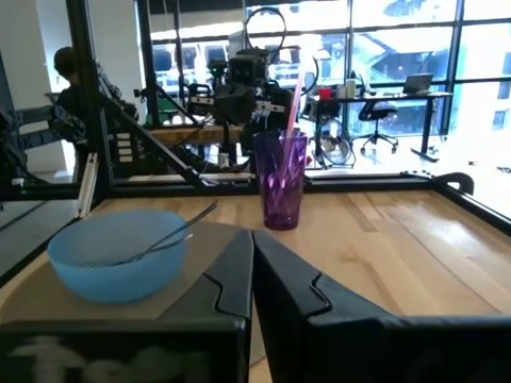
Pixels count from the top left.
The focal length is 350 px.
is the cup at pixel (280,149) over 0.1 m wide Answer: No.
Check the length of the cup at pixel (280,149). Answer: 0.161 m.
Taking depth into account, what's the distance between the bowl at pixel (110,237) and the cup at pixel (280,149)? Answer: 0.286 m.
